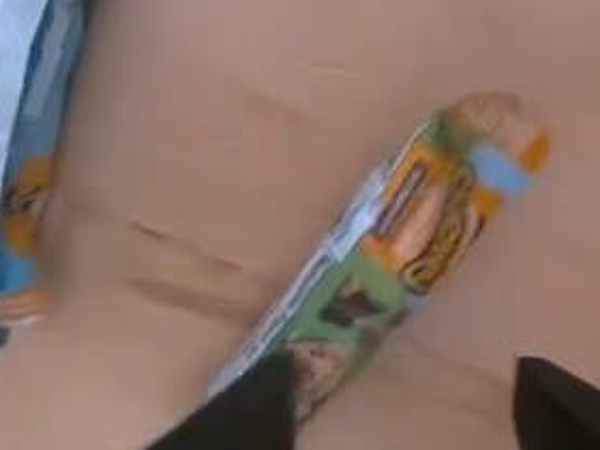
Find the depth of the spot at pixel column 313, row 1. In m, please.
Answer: About 0.180 meters.
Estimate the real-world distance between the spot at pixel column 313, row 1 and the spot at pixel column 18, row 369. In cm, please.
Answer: About 13.5 centimeters.
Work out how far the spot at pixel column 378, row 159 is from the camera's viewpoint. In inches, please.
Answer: About 7.4 inches.
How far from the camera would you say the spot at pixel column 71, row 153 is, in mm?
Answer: About 191 millimeters.
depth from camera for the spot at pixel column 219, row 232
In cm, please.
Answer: About 19.5 centimeters.
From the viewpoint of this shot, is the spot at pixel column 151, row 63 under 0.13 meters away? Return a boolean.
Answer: False
